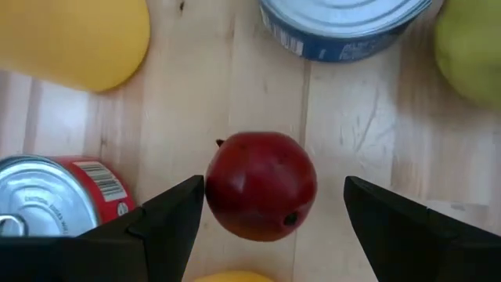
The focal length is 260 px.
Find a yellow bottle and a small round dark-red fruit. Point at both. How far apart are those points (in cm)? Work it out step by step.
Yellow bottle: at (74, 39), depth: about 10.9 cm
Small round dark-red fruit: at (261, 185), depth: about 9.0 cm
Gap across the image: about 9.9 cm
Depth gap = 10.9 - 9.0 = 1.9 cm
Straight-line distance = sqrt(gap across the image^2 + depth gap^2) = sqrt(9.9^2 + 1.9^2) = 10.1 cm
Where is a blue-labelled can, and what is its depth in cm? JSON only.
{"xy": [344, 27], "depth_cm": 10.5}
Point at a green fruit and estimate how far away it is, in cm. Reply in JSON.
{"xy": [470, 47], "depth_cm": 8.8}
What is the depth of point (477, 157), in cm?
12.1
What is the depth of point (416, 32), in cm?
12.8
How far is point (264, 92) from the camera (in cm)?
14.0
